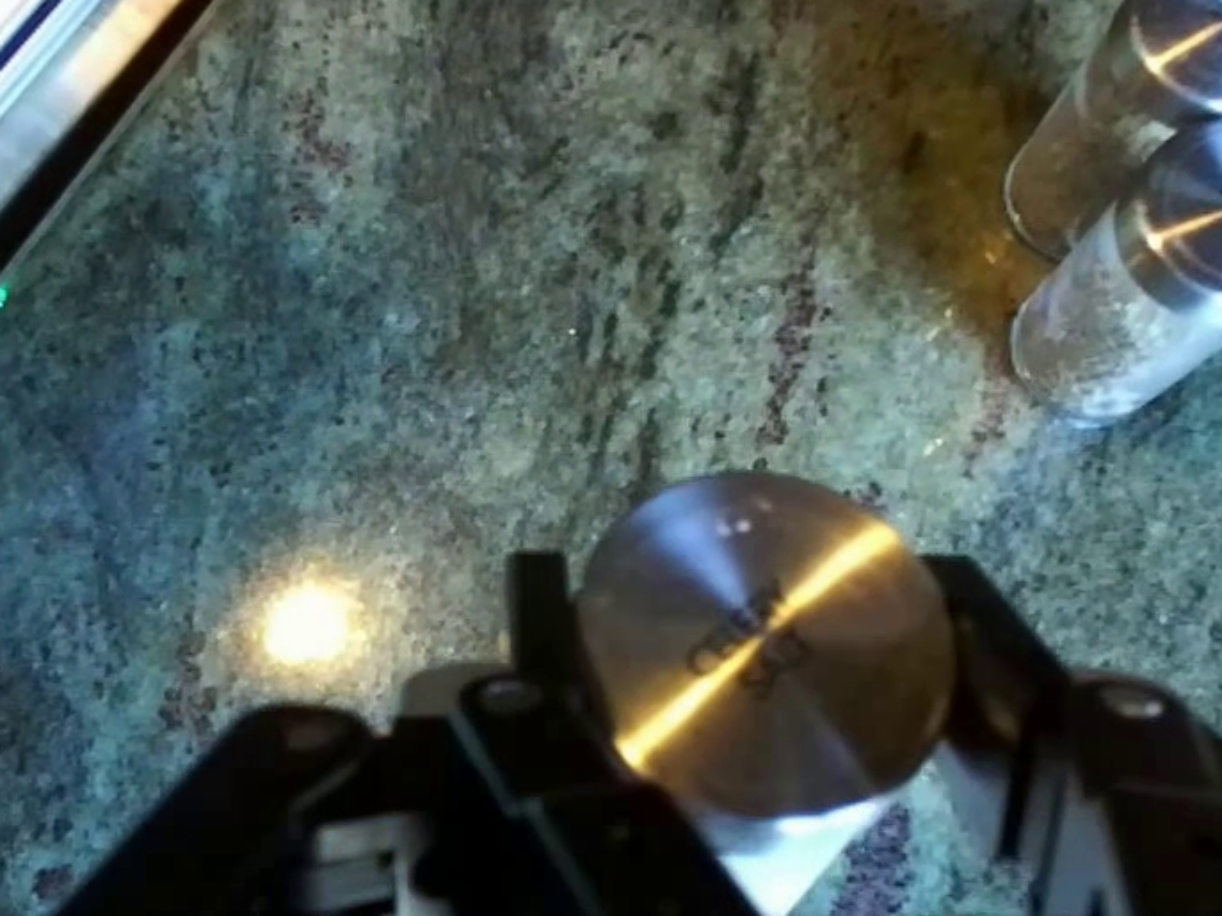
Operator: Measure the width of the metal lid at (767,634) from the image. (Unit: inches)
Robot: 1.6 in
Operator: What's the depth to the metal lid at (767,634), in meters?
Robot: 0.144 m
